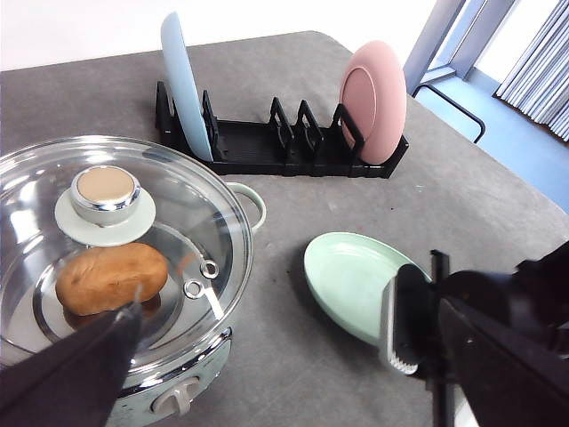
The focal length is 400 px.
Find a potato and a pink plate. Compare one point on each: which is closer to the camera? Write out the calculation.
Potato: pixel (101, 279), depth ~ 35.4 cm
Pink plate: pixel (372, 92), depth ~ 61.9 cm
Compare the depths: 35.4 < 61.9
Closer: potato
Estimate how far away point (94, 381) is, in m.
0.084
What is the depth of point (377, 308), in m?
0.540
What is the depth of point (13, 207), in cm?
35.7
